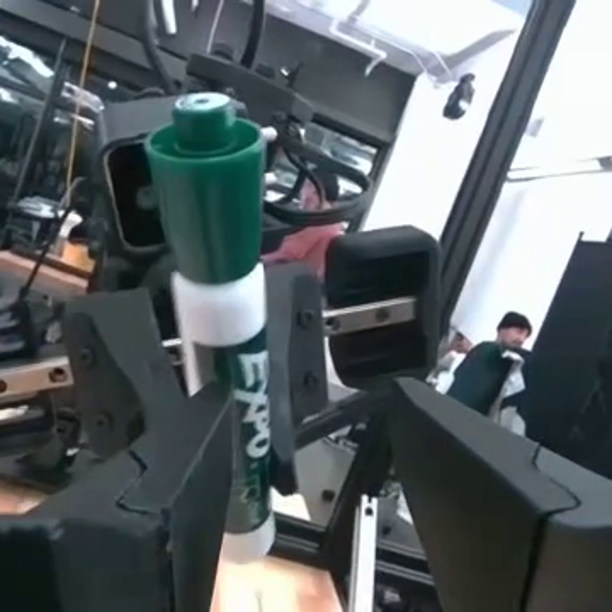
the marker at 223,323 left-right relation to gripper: Left
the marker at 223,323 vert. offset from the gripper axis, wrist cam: 18 mm up
